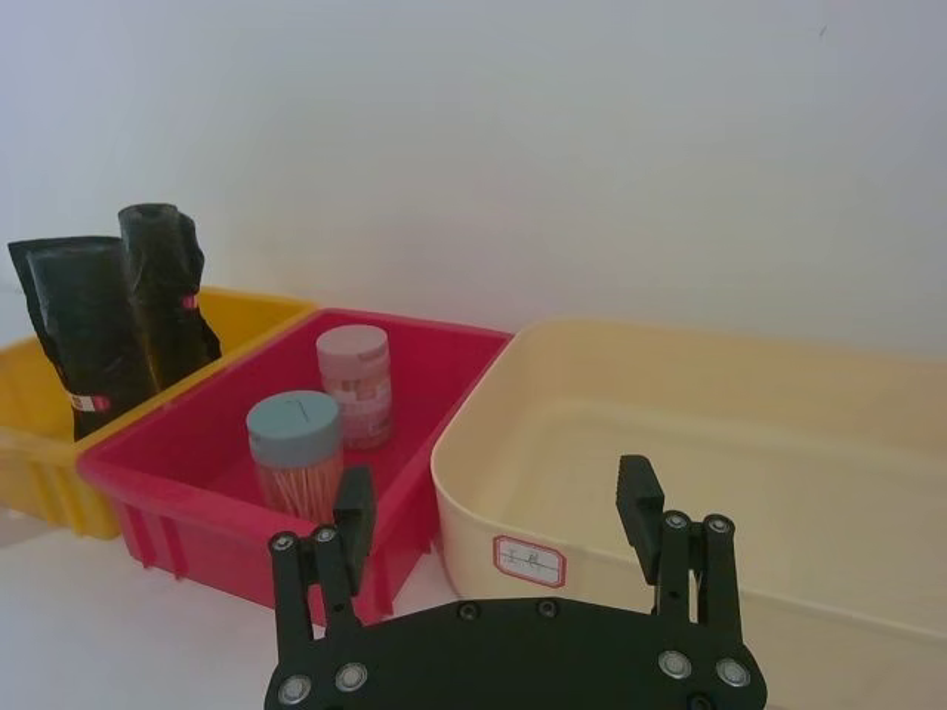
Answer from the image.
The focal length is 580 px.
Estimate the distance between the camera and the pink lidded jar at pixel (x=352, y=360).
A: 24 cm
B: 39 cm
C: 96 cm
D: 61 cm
B
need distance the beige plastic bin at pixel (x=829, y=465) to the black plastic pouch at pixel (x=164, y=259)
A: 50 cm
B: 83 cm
A
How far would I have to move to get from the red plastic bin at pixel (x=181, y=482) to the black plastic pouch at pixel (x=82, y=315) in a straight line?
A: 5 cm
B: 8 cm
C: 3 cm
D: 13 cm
D
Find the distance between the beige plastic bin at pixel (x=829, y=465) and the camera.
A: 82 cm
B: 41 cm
B
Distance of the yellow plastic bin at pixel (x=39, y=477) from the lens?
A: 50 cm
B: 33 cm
B
